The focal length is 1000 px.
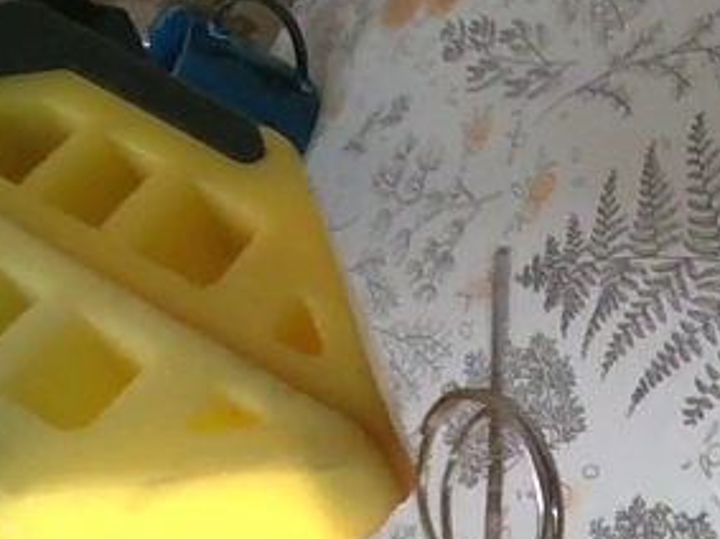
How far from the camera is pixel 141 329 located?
97 millimetres

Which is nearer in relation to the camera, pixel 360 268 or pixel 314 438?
pixel 314 438

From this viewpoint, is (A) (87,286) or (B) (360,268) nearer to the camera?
(A) (87,286)

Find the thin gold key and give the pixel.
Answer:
(499,331)

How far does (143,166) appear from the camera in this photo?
0.365ft

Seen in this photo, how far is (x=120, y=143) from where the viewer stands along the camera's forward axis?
11.1 cm

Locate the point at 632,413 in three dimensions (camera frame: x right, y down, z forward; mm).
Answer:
(83, 44, 294)

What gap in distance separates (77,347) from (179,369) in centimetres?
1.1

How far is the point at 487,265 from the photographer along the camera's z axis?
0.379 meters

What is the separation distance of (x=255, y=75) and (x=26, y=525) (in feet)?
1.494

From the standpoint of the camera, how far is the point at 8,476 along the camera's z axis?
9.0cm

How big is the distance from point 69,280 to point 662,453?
218 millimetres

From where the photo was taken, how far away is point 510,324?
0.356 metres

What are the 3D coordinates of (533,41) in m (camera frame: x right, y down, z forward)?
(0.073, -0.096, 0.412)

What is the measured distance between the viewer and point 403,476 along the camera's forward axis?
0.095 metres

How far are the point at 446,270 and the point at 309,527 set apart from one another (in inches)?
12.13

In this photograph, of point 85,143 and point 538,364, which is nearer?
point 85,143

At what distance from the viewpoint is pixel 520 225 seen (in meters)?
0.372

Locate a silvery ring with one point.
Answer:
[494,489]
